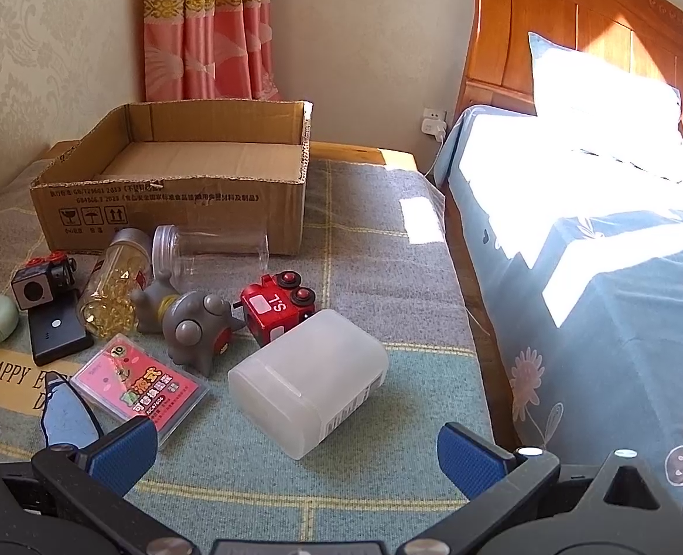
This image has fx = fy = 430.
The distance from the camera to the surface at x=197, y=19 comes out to 83.0 centimetres.
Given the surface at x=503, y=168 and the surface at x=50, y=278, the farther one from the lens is the surface at x=503, y=168.
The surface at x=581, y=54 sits 118.3 centimetres from the camera.
